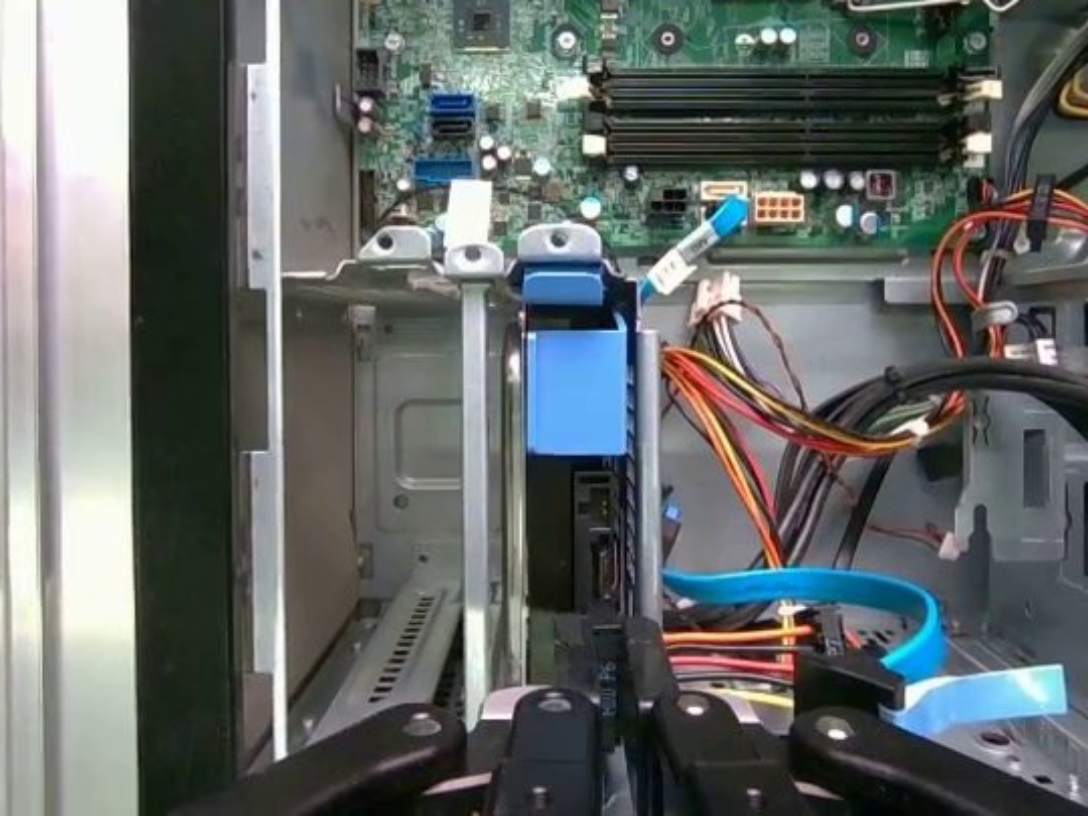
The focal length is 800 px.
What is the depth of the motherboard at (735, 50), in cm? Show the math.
True size ≈ 24.6 cm
Endpoints: (357, 50), (990, 50)
Size in the image = 990 − 357 = 633 px
Distance = focal length × true size / size in the image = 800 × 24.6 / 633 = 31.1 cm
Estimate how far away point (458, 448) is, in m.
0.33
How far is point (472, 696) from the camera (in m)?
0.17
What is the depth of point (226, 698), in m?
0.15
